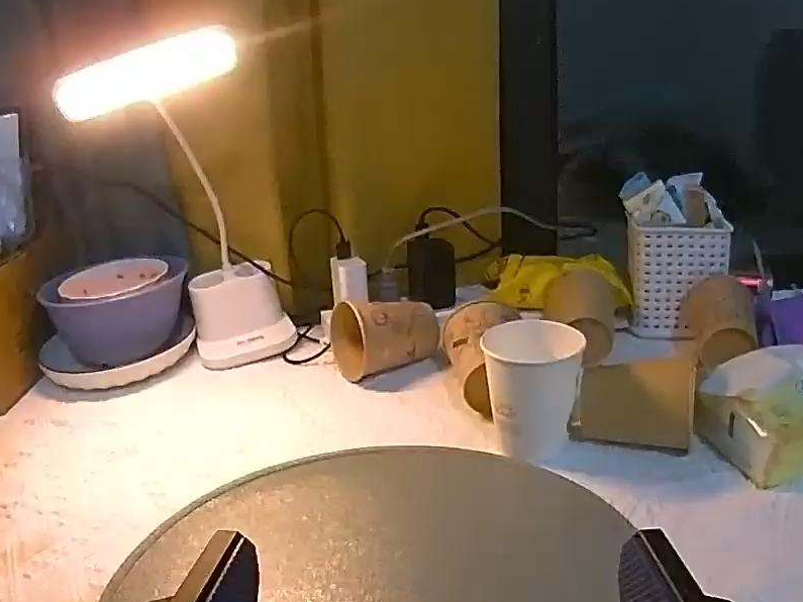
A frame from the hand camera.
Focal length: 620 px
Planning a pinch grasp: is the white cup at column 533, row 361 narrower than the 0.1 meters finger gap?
Yes.
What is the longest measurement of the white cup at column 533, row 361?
around 0.098 meters
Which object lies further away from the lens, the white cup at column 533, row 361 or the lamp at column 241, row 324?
I'd go with the lamp.
